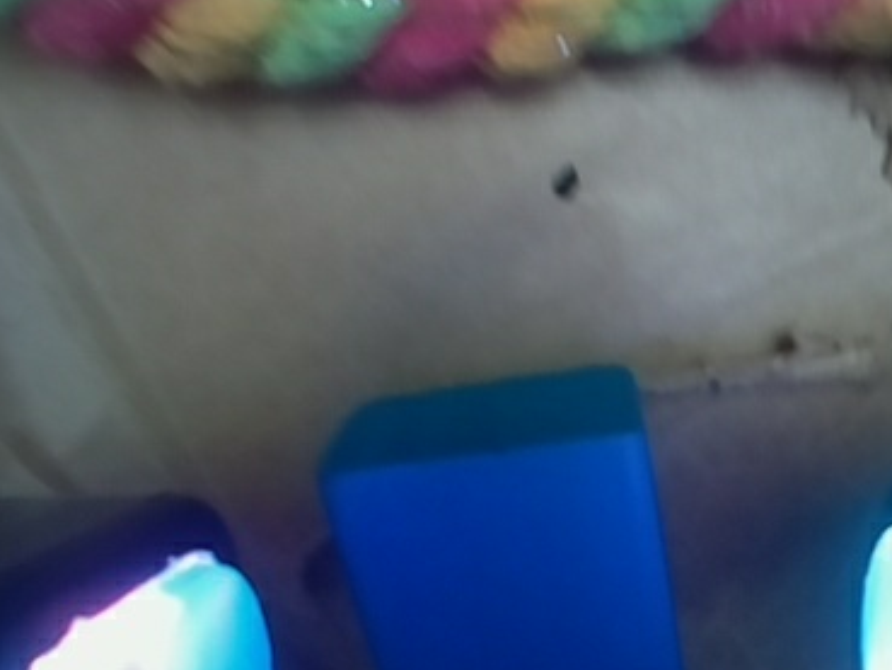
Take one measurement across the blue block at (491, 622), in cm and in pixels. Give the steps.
Physical size ≈ 2.8 cm
Edge pixels: (370, 641), (671, 594)
Size in the image = √((671 - 370)² + (641 - 594)²) = 305 px
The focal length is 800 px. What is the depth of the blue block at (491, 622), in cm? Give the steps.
Depth = focal length × physical size / size in the image = 800 × 2.8 / 305 = 7.3 cm
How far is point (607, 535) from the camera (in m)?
0.071
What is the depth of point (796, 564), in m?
0.087
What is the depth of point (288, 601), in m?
0.093
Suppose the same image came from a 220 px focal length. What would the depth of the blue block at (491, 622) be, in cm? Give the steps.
Depth = focal length × physical size / size in the image = 220 × 2.8 / 305 = 2.0 cm
